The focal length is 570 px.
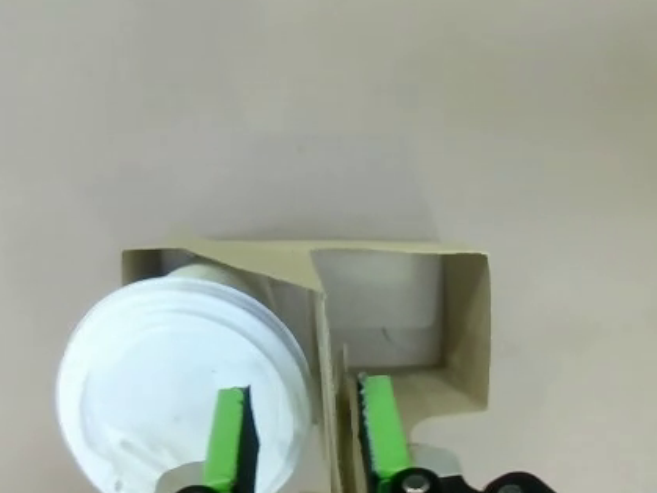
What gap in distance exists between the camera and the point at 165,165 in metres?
0.346

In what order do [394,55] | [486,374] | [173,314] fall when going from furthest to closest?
[394,55] > [486,374] > [173,314]

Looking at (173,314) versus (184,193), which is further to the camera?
(184,193)

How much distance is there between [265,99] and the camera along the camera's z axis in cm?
35.0

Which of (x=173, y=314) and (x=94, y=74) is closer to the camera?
(x=173, y=314)

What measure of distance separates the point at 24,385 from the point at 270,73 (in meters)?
0.267

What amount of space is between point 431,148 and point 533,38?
0.370ft

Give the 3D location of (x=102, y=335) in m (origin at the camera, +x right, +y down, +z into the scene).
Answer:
(-0.072, 0.028, 0.171)

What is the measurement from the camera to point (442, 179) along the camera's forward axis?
0.363 m

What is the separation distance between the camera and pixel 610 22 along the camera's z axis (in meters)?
0.369

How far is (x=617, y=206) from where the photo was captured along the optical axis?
376 mm

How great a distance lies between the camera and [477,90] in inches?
14.25

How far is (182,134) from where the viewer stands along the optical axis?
0.346 m

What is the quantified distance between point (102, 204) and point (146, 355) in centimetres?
20.2

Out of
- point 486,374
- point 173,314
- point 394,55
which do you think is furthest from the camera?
point 394,55

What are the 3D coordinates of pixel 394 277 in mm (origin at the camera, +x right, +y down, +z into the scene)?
(42, 19, 364)

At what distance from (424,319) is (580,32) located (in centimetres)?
23.7

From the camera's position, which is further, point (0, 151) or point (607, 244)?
point (607, 244)

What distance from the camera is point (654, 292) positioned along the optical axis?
383mm

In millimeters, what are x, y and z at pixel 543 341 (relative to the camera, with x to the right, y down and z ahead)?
(151, 65, 376)

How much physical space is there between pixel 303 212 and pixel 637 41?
28.7 cm

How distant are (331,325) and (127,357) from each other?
204 mm

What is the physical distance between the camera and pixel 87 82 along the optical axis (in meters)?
0.338
